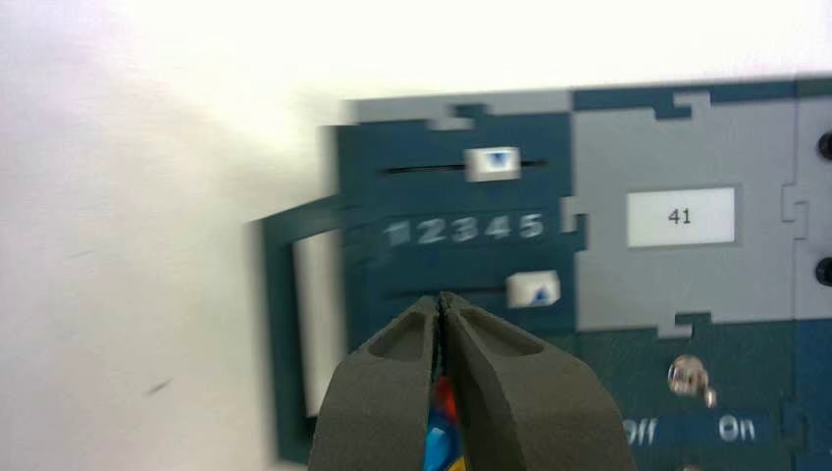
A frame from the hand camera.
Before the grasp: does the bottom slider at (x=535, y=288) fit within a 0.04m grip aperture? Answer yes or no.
yes
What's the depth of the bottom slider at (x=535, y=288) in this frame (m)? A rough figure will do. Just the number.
0.19
